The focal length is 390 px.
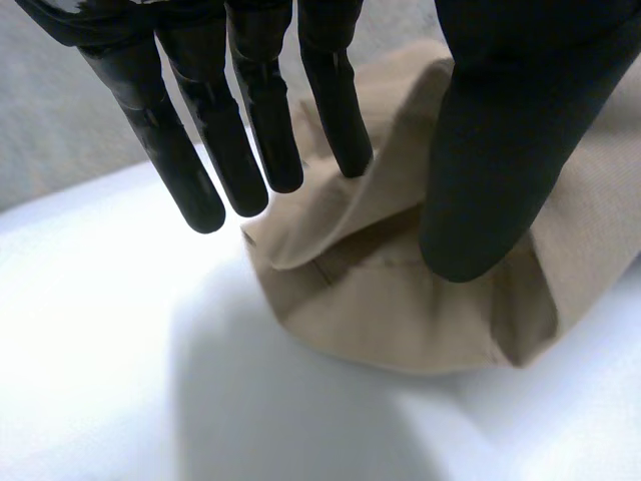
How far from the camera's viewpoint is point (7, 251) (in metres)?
0.398

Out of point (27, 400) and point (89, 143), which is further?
point (89, 143)

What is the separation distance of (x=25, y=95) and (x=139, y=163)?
0.551 ft

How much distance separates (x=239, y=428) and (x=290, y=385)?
2.5 cm

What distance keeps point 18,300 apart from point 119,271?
0.258 ft

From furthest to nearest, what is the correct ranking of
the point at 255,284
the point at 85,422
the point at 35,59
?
the point at 35,59 → the point at 255,284 → the point at 85,422

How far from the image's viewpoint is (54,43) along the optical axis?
534 millimetres

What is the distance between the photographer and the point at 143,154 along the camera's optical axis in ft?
2.043

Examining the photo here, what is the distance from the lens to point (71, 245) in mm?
358

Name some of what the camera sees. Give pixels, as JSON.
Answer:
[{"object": "cloth", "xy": [401, 310]}]

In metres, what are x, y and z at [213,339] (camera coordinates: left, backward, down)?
(0.053, -0.192, 0.047)

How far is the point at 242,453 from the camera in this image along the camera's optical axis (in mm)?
137

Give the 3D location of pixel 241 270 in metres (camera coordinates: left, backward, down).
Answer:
(0.049, -0.241, 0.016)

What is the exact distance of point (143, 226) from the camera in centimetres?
34.8

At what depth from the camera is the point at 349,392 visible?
15.0 cm

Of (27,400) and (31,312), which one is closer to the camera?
(27,400)

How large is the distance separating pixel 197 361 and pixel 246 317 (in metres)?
0.032

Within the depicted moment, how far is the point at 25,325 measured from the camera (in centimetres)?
24.9
